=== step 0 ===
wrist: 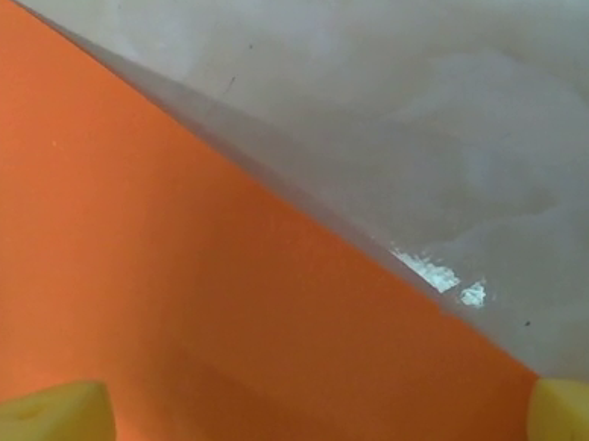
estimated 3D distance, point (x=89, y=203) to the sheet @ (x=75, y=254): 1.0 cm.
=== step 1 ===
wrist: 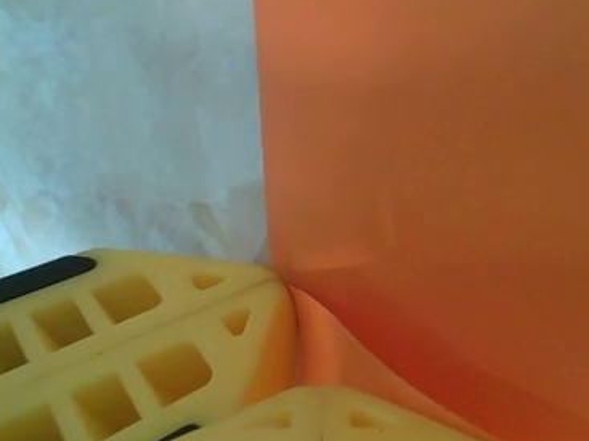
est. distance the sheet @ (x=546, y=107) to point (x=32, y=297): 8.7 cm.
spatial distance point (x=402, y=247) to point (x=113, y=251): 5.8 cm.
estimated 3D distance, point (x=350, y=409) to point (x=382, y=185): 3.6 cm.
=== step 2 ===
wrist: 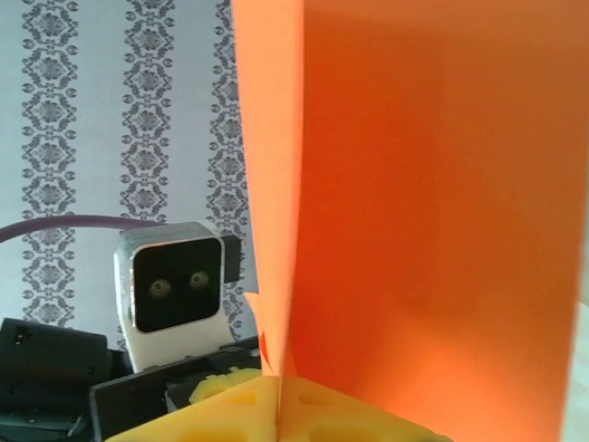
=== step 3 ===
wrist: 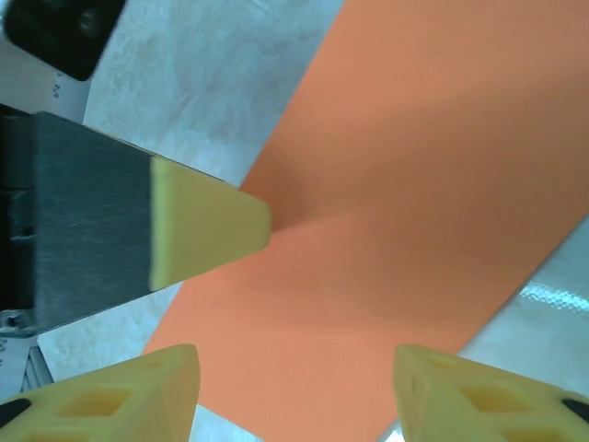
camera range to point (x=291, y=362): 14.6 cm.
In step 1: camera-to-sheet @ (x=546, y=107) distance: 7.8 cm.
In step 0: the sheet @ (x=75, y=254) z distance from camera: 11.9 cm.
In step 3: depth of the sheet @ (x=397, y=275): 13.2 cm.
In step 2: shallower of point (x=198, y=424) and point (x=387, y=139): Point (x=198, y=424).
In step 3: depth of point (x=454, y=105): 12.0 cm.
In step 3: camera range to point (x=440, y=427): 6.5 cm.
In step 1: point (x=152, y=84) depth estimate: 14.4 cm.
